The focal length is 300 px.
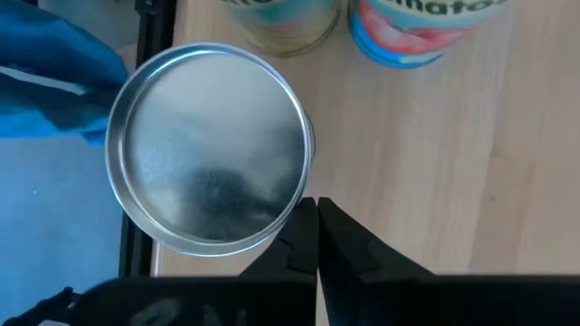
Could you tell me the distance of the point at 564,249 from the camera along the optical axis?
0.21 m

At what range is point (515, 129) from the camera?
0.698 feet

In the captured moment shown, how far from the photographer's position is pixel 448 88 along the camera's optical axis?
0.17 m

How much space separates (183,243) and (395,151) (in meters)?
0.13

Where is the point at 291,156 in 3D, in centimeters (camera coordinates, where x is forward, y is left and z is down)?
(10.1, -0.1, -0.2)

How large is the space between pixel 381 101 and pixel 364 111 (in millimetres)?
11

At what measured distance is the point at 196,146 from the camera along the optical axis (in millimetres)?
107

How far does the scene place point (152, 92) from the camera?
4.22 inches

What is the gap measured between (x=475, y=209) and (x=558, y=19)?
0.15 m

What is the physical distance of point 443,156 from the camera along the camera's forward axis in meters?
0.18

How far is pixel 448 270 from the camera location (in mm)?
183

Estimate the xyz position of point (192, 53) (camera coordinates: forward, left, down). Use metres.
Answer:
(0.102, 0.033, -0.037)

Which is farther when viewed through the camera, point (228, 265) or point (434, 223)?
point (228, 265)

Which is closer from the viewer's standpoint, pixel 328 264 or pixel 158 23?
pixel 328 264

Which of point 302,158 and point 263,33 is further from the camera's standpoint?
point 263,33

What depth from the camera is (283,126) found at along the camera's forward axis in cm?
10.1

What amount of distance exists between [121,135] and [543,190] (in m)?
0.27

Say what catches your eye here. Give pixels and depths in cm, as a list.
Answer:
- grey-topped can (210, 146): 10.6 cm
